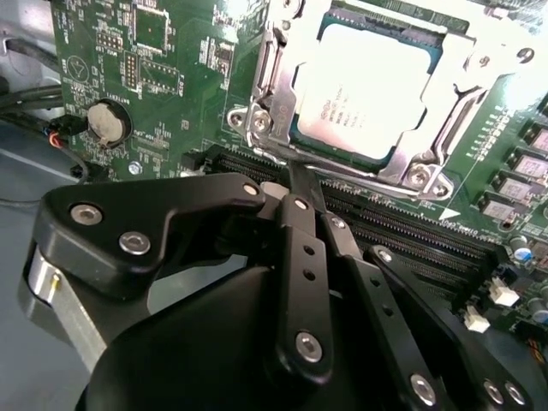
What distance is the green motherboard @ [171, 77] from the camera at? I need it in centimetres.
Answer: 15.3 centimetres
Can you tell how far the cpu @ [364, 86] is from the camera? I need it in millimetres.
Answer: 124 millimetres
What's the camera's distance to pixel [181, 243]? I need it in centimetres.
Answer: 9.3 centimetres
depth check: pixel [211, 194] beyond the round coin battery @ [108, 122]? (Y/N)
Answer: N
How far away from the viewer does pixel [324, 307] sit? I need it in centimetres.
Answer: 7.3 centimetres
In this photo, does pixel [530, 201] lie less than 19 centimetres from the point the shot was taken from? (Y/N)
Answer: Y
